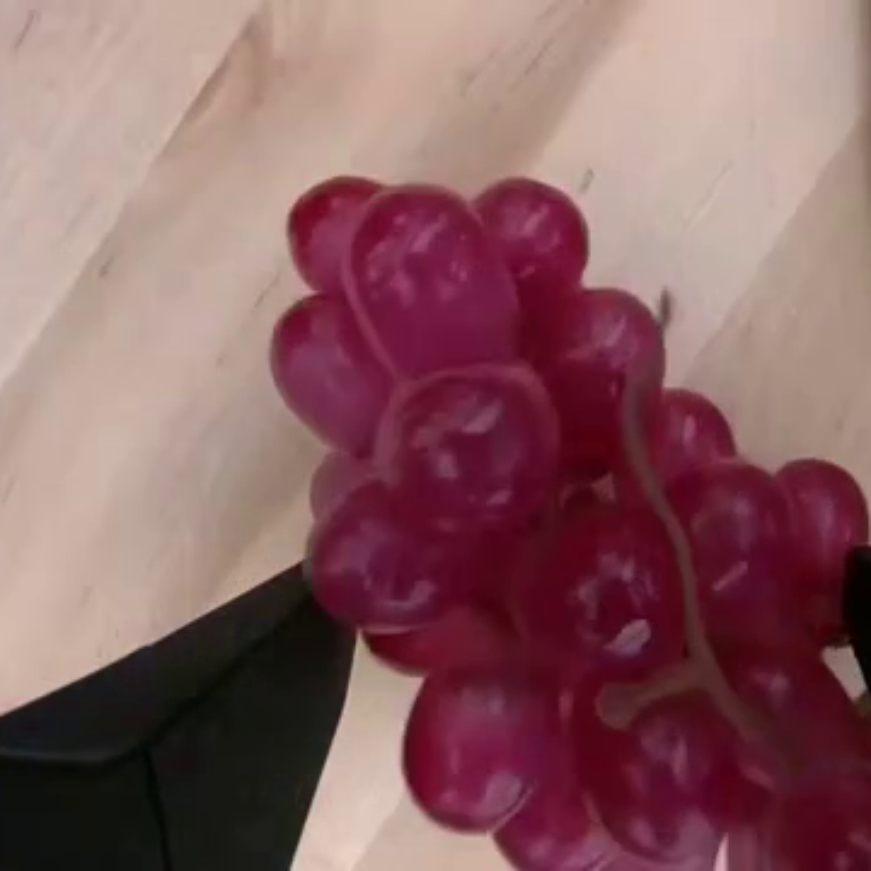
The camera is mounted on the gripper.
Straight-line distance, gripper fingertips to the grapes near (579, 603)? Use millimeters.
29 millimeters
